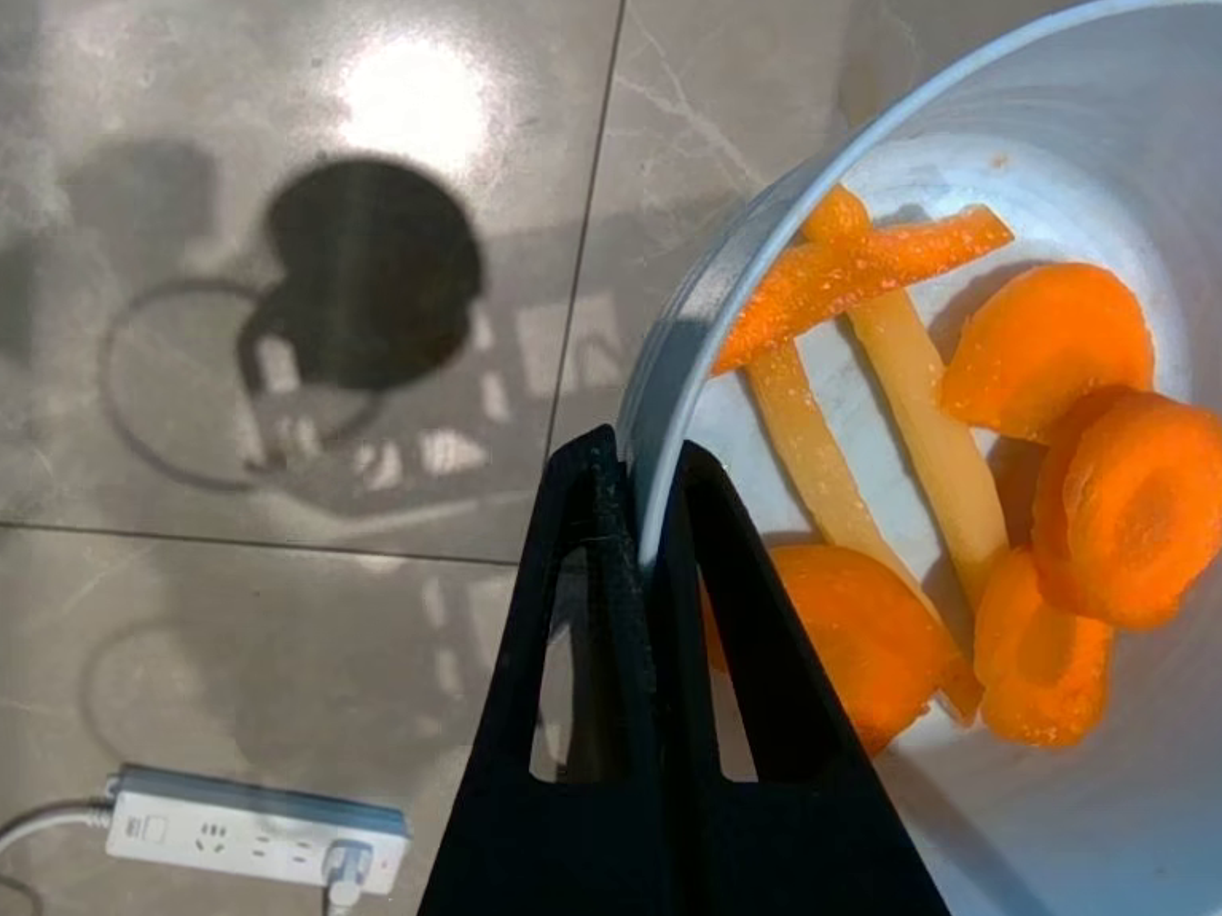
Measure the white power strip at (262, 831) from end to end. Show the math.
Actual span ~ 20.9 cm
Opposite edges: (113, 809), (406, 853)
Apparent span = sqrt((406 - 113)**2 + (853 - 809)**2) = 296 px
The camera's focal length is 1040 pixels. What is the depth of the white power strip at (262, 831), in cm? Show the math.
Distance from the camera = focal length * actual span / apparent span = 1040 * 20.9 / 296 = 73.4 cm
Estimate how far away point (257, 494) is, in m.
0.690
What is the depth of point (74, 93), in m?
0.588
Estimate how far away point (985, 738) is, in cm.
16.5
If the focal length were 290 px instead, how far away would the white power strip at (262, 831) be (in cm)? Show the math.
Distance from the camera = focal length * actual span / apparent span = 290 * 20.9 / 296 = 20.5 cm
